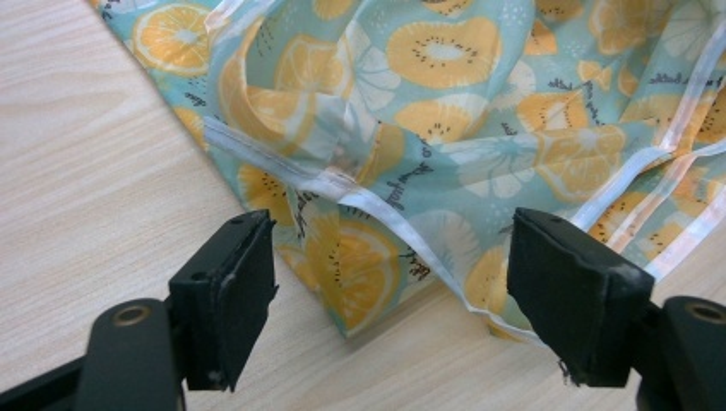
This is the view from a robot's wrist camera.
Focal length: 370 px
Euclidean distance the cloth bag at pixel [411, 146] to the worktop at pixel [86, 172]:
14.7 centimeters
the cloth bag at pixel [411, 146] distance from viewpoint:
12.2 centimeters
sensor-to-worktop at pixel [86, 172] distance:
16.6 centimeters
sensor-to-pixel [624, 358] distance:
6.8 centimeters
sensor-to-pixel [389, 209] distance:
12.2 centimeters
